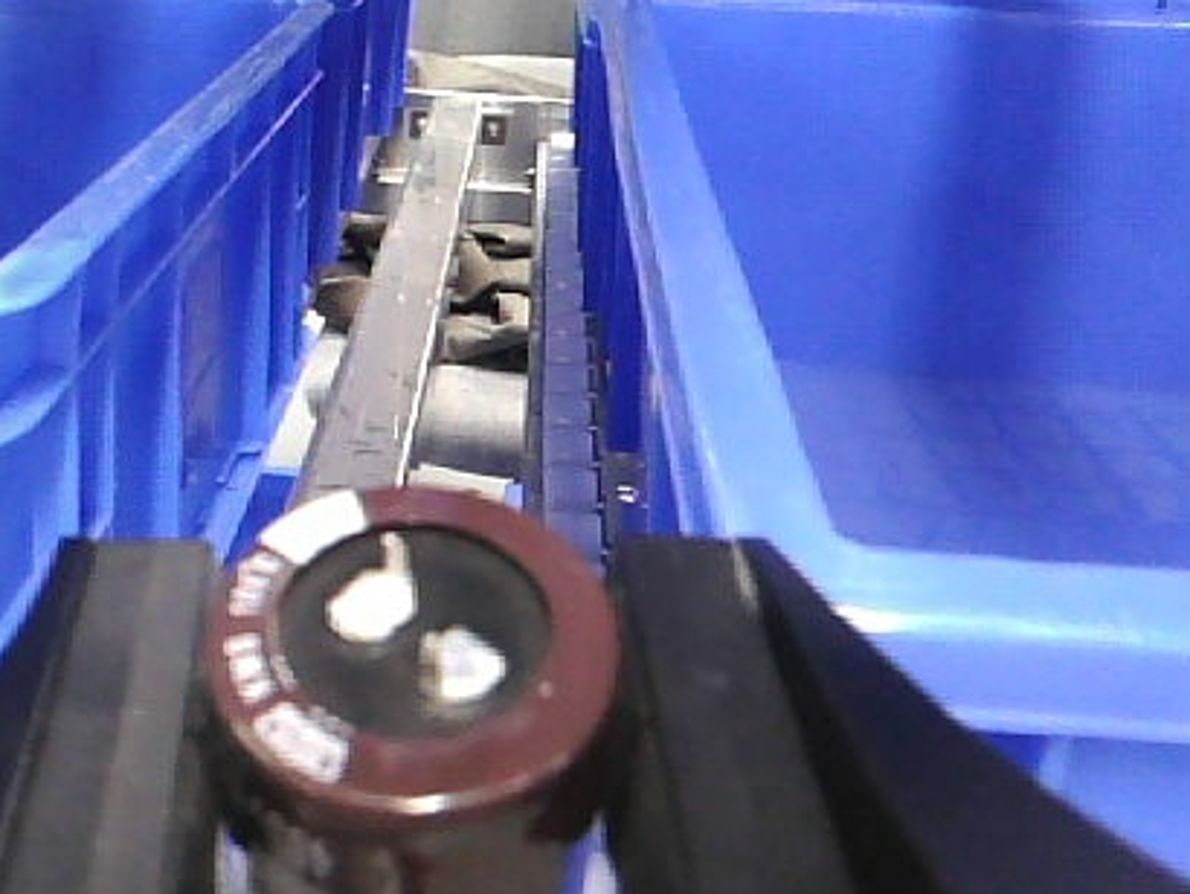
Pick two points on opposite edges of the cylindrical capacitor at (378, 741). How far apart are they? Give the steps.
True size ≈ 2.3 cm
Edge pixels: (227, 741), (599, 741)
Size in pixels = 599 − 227 = 372 px
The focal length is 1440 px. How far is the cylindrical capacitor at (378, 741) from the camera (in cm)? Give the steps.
Distance from the camera = focal length × true size ÷ size in pixels = 1440 × 2.3 ÷ 372 = 8.9 cm
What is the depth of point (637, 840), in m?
0.089
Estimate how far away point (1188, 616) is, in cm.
18.4
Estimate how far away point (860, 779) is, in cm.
8.0
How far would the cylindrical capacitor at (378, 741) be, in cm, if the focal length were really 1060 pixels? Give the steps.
Distance from the camera = focal length × true size ÷ size in pixels = 1060 × 2.3 ÷ 372 = 6.6 cm
